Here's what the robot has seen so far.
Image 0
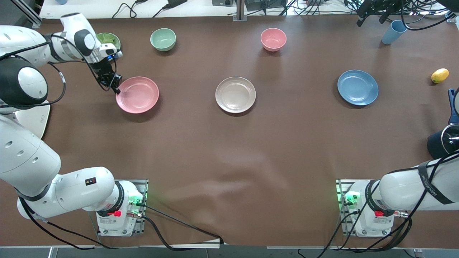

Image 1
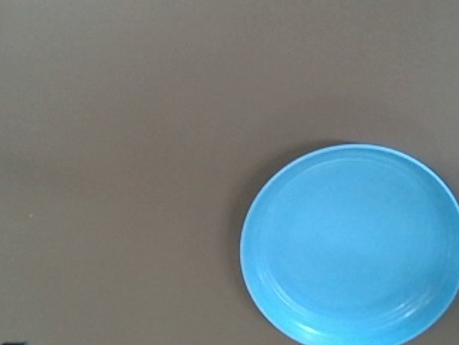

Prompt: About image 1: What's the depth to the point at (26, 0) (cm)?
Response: Approximately 47.9 cm

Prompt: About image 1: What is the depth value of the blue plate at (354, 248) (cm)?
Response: Approximately 50.5 cm

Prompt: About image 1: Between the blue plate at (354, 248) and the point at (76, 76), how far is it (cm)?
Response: Approximately 29.8 cm

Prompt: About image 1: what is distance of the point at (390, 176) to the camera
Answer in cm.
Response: Approximately 48.3 cm

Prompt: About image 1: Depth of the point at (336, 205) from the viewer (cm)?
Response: Approximately 49.6 cm

